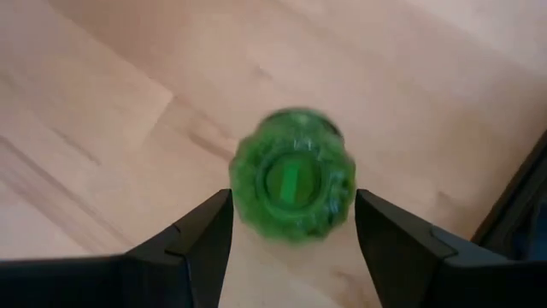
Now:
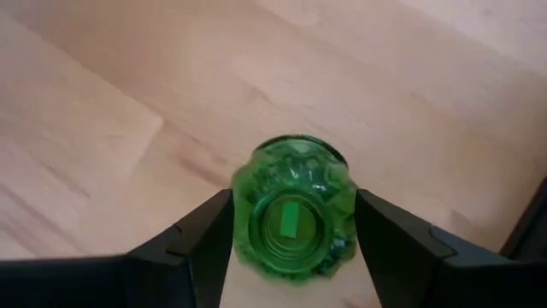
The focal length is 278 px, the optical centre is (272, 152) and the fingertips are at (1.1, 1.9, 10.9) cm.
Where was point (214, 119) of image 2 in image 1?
[222, 96]
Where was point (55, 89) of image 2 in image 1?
[69, 62]
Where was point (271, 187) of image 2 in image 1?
[275, 151]
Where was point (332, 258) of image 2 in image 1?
[327, 221]
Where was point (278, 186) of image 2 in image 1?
[281, 150]
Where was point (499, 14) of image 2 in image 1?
[495, 13]
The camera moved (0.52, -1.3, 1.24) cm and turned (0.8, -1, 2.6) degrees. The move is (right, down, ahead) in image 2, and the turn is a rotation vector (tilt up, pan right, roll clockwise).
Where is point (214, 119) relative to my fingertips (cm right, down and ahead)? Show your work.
Same point in image 1: (222, 96)
Lens distortion: small
Corrected for the turn = (222, 96) rotated by (-0.8, 1, -2.6) degrees = (225, 102)
Shift in y = 102 − 119 = -17 px
Pixels from centre = 102 − 152 = -50 px
Depth = (focal length × move down − pixels from centre × move ahead) ÷ shift = (278 × (-1.3) − (-50) × 1.24) ÷ (-17) = (-361.4 − (-62)) ÷ (-17) = -299.4 ÷ (-17) = 17.6 cm
Right of the camera = (x − centre x) × depth ÷ focal length = (214 − 272) × 17.6 ÷ 278 = -3.7 cm
Down from the camera = (y − centre y) × depth ÷ focal length = (119 − 152) × 17.6 ÷ 278 = -2.1 cm
Offset = (right, down, depth) − fingertips = (-3.7, -2.1, 17.6) − (1.1, 1.9, 10.9) = (-4.8, -4.0, 6.7) cm
Would the fingertips close on that exact spot? no
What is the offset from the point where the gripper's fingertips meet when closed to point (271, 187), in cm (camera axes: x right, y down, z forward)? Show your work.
Same point in image 1: (275, 151)
Lens distortion: small
Corrected for the turn = (275, 151) rotated by (-0.8, 1, -2.6) degrees = (280, 155)
Shift in y = 155 − 187 = -32 px
Pixels from centre = 155 − 152 = 3 px
Depth = (focal length × move down − pixels from centre × move ahead) ÷ shift = (278 × (-1.3) − 3 × 1.24) ÷ (-32) = (-361.4 − 3.72) ÷ (-32) = -365.12 ÷ (-32) = 11.4 cm
Right of the camera = (x − centre x) × depth ÷ focal length = (271 − 272) × 11.4 ÷ 278 = 0.0 cm
Down from the camera = (y − centre y) × depth ÷ focal length = (187 − 152) × 11.4 ÷ 278 = 1.4 cm
Offset = (right, down, depth) − fingertips = (0.0, 1.4, 11.4) − (1.1, 1.9, 10.9) = (-1.1, -0.5, 0.5) cm
Would the fingertips close on that exact spot? maybe
